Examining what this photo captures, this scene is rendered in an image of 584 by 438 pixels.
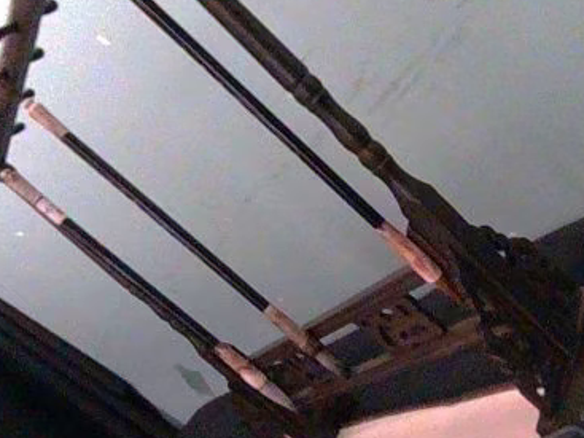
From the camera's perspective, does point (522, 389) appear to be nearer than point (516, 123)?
Yes

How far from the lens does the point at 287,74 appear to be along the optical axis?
27.7 centimetres

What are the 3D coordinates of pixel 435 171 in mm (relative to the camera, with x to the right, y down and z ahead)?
(111, -36, 483)

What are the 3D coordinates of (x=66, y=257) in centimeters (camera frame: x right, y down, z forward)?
(-31.0, 5.4, 87.9)

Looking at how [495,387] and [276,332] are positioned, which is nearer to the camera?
[495,387]

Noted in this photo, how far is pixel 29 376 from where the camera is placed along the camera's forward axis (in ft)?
3.516

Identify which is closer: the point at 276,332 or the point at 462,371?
the point at 462,371

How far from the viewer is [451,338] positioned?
0.335m

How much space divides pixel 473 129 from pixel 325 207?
0.548ft

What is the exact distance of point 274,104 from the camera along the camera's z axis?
1.698 ft

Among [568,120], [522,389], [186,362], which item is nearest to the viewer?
[522,389]

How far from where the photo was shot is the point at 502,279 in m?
0.293

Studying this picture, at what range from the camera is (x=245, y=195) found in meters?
0.609

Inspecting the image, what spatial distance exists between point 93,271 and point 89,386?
315 mm

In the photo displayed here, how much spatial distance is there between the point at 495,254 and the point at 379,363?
0.121m

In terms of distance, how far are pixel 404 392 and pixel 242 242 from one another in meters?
0.266

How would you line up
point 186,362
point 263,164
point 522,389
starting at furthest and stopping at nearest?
point 186,362, point 263,164, point 522,389

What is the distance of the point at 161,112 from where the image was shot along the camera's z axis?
58.7 centimetres

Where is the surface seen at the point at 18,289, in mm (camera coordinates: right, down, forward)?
(-442, 115, 1034)

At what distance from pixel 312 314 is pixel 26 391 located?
630 millimetres

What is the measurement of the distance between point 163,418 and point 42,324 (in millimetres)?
268

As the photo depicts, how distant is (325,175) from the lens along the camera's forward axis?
0.292 metres

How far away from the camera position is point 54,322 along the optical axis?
1063 millimetres
